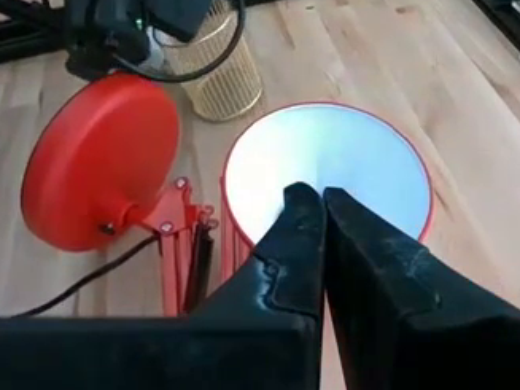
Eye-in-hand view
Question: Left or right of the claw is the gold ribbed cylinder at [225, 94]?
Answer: left

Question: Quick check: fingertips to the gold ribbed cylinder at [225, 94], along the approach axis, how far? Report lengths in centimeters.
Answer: 40.7 cm

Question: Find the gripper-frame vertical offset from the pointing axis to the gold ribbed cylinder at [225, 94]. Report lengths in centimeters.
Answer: down by 10.1 cm

